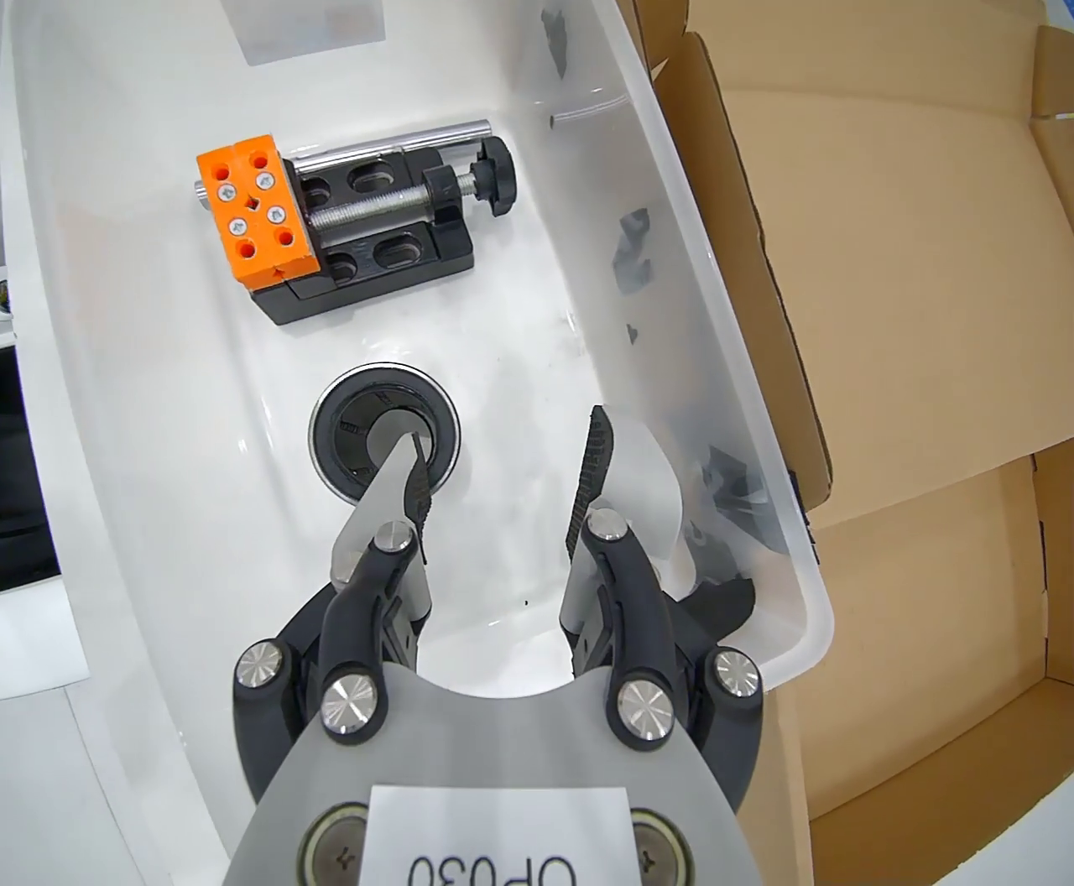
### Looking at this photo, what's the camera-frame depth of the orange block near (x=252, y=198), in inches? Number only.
6.3

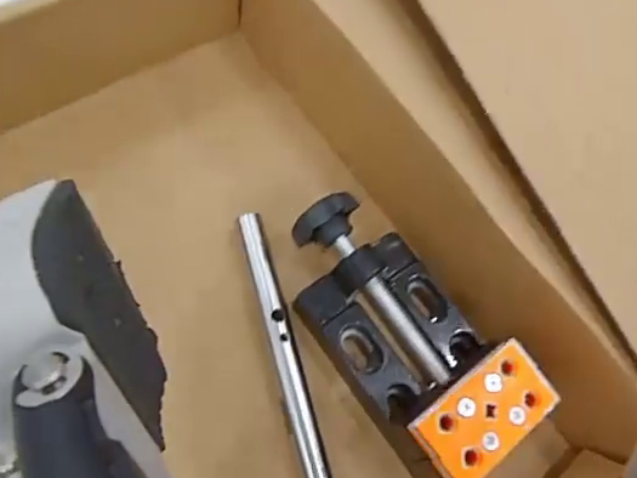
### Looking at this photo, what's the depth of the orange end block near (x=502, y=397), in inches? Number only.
9.0

